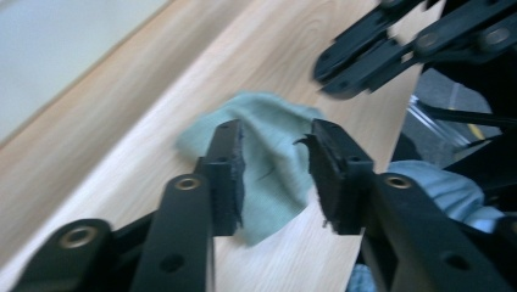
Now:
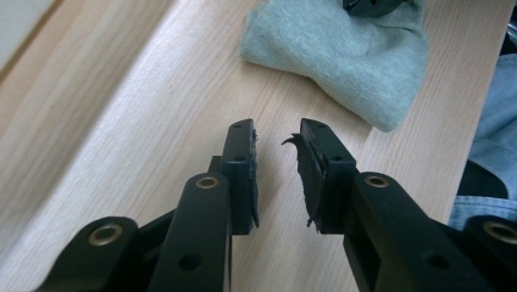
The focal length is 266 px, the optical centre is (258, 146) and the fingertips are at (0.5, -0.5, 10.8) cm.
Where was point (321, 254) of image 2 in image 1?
out of view
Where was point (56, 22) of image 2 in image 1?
[51, 113]
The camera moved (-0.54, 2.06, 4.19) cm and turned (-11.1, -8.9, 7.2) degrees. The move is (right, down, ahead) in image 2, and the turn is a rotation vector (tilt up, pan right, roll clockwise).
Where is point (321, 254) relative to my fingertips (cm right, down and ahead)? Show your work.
Same point in image 1: out of view, so can't triangulate
Depth ~ 12.3 cm
Right of the camera = (x - centre x) * depth / focal length = (321 - 258) * 12.3 / 266 = 2.9 cm
Down from the camera = (y - centre y) * depth / focal length = (254 - 146) * 12.3 / 266 = 5.0 cm
From the fingertips = (right, down, depth) - fingertips = (2.9, 5.0, 12.3) - (0.5, -0.5, 10.8) = (2.4, 5.5, 1.5) cm
Between the fingers? no
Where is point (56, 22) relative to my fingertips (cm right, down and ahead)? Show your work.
Same point in image 1: (51, 113)
Lens distortion: small
Without the rotation = (51, 113) rotated by (11.1, 8.9, -7.2) degrees = (100, 87)
Shift in y = 87 - 22 = 65 px
Pixels from centre = 87 - 146 = -59 px
Depth = (focal length * move down - pixels from centre * move ahead) / shift = (266 * 2.06 - (-59) * 4.19) / 65 = (547.96 - (-247.21)) / 65 = 795.17 / 65 = 12.2 cm
Right of the camera ~ -9.4 cm
Down from the camera ~ -5.8 cm
From the fingertips = (right, down, depth) - fingertips = (-9.4, -5.8, 12.2) - (0.5, -0.5, 10.8) = (-9.9, -5.3, 1.4) cm
Between the fingers? no
